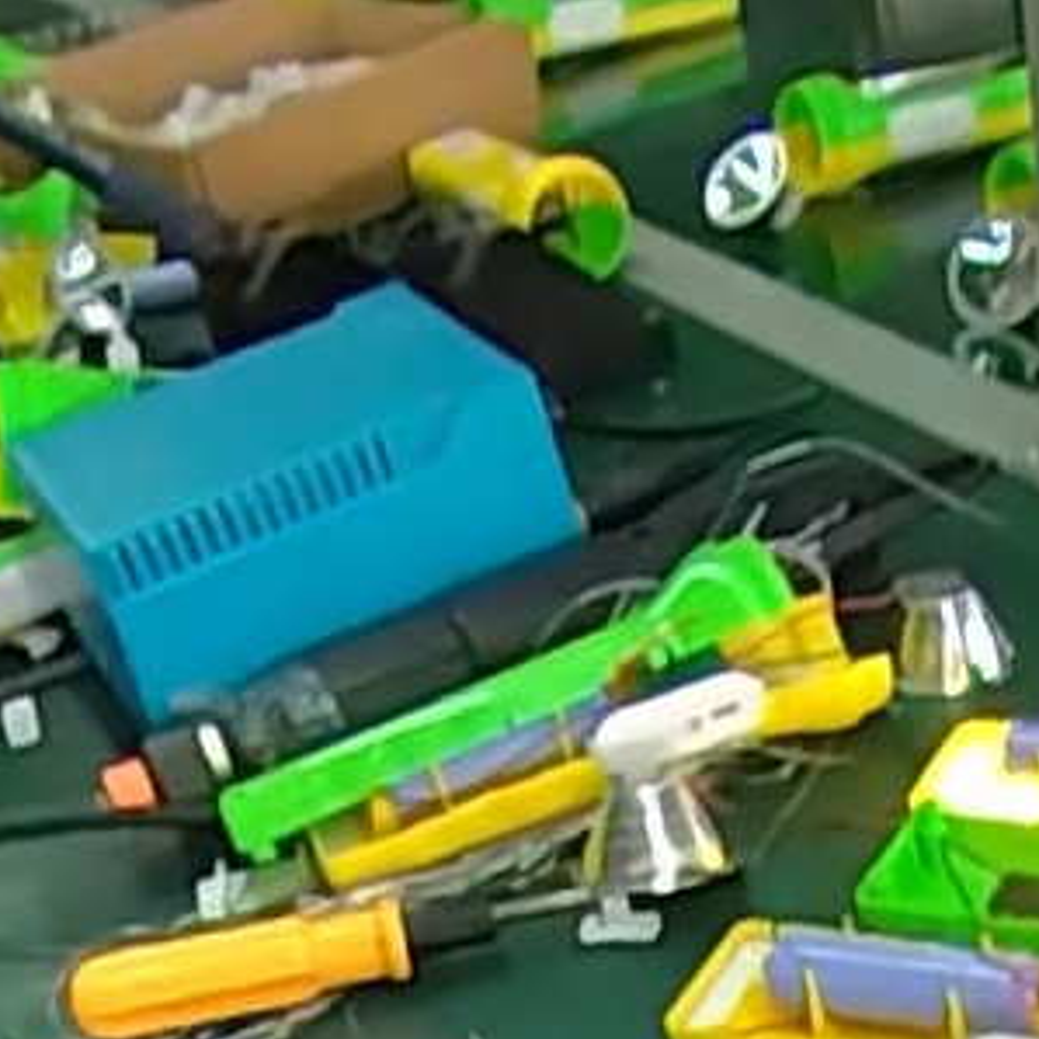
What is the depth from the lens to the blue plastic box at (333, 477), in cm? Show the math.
Edge pixels: (80, 619), (551, 409)
True size across the view ≈ 15.5 cm
Size in pixels = √((551 − 80)² + (619 − 409)²) = 516 px
Focal length ≈ 2280 px
Distance from the camera = focal length × true size / size in pixels = 2280 × 15.5 / 516 = 68.5 cm
